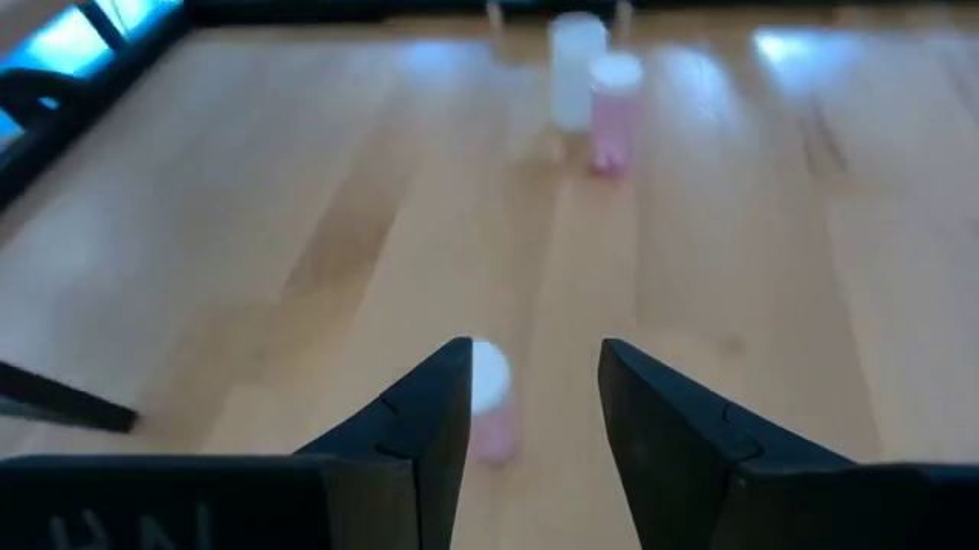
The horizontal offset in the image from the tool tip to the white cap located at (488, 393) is 12mm to the left.
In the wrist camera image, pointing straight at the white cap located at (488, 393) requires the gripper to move down.
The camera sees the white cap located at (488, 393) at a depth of 158mm.
